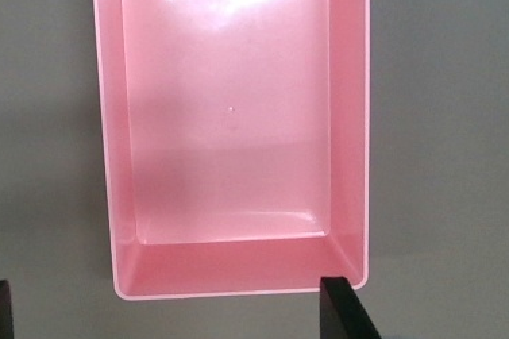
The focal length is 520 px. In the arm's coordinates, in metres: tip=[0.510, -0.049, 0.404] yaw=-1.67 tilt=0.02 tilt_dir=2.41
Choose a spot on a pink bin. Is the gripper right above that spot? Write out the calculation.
Pink bin: pixel (234, 47)
Where the gripper would land: (191, 101)
Gap right in the image: about 0.047 m
Gap up in the image: about 0.057 m
Image right, in the arm's axes = (cos(yaw), sin(yaw)) = (cos(-1.67), sin(-1.67)) = (-0.099, -0.995)
Image up, in the arm's axes = (-sin(yaw), cos(yaw)) = (0.995, -0.099)
Move = gap right * image right + gap up * image up = 0.047 * (-0.099, -0.995) + 0.057 * (0.995, -0.099) = (0.052, -0.052) m
New position = tip + move = (0.510, -0.049) + (0.052, -0.052) = (0.562, -0.101) m
Length of the move = sqrt(0.052^2 + (-0.052)^2) = 0.074 m
Lined up (within 0.02 m)? 0.074 >= 0.02, so no
